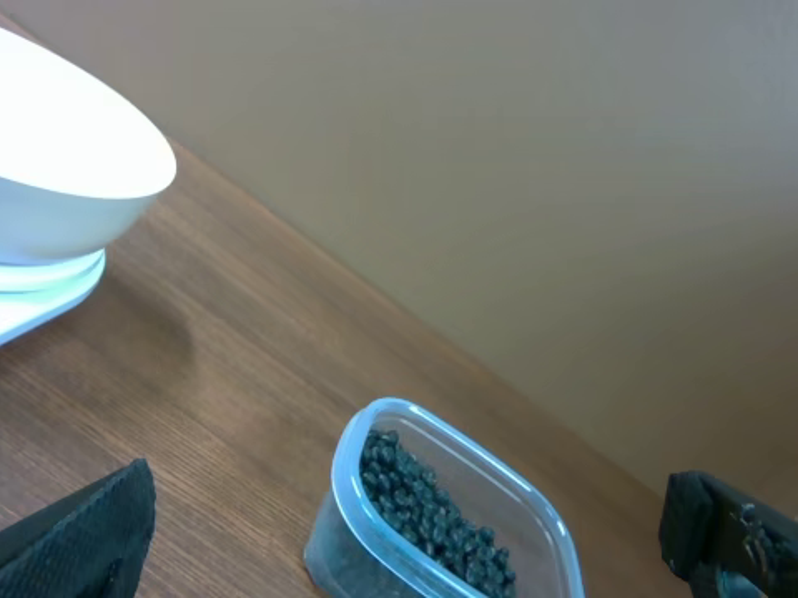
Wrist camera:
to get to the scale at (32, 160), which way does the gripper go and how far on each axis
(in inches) Estimate: 9.6 inches to the left, 0.4 inches up and 10.6 inches forward.
